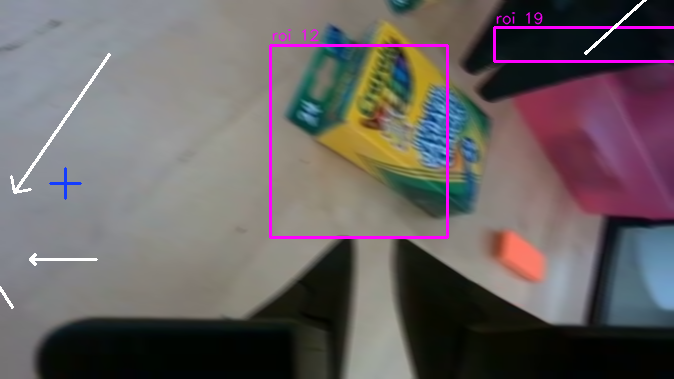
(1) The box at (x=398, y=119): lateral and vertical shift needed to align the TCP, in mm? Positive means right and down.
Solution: +20, -30
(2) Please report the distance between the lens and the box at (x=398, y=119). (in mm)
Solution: 180
